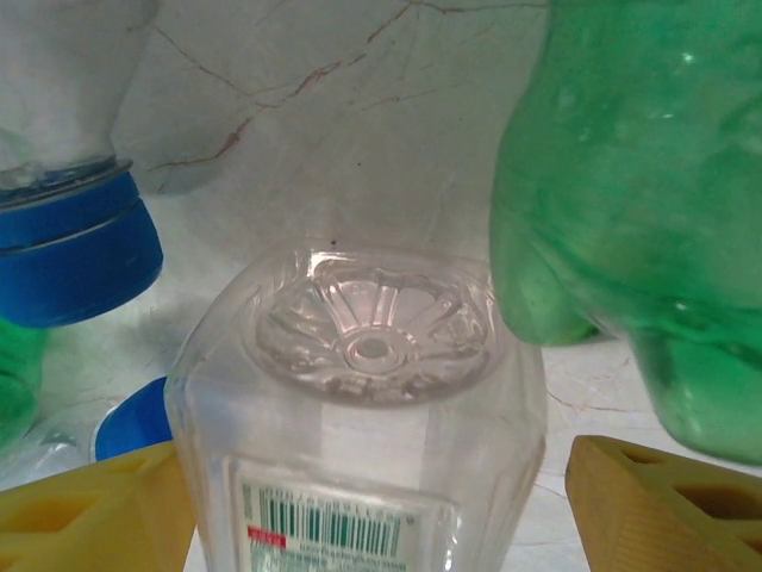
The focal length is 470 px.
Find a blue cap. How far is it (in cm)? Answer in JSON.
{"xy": [80, 249], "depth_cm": 7.7}
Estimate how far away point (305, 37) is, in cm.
8.9
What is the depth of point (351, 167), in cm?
10.0
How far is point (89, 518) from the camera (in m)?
0.062
